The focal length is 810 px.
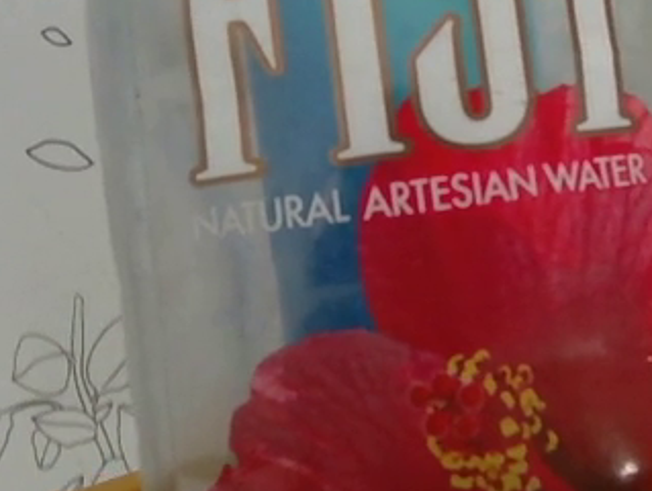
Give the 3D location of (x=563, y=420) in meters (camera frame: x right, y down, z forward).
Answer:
(0.017, 0.013, 0.058)

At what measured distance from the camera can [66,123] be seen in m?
0.125

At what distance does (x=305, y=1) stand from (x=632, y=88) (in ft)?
0.086

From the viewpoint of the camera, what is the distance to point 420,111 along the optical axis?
0.059 metres

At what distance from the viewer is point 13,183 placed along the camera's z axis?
0.127m

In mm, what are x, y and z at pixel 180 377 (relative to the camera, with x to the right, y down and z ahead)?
(-11, 10, 64)

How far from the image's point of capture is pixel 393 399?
59 mm

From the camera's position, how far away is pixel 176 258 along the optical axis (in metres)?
0.064

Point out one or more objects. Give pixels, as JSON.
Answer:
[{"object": "clear Fiji bottle", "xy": [413, 205]}]

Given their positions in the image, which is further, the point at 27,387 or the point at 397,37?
the point at 27,387

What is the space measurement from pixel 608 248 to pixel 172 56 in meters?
0.036

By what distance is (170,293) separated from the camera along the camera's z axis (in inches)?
2.53

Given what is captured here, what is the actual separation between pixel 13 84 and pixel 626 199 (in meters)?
0.098

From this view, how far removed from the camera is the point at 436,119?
0.194ft

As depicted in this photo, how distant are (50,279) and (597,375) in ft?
0.301

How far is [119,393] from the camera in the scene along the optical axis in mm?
127

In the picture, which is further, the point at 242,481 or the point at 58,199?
the point at 58,199

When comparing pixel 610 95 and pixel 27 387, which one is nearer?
pixel 610 95
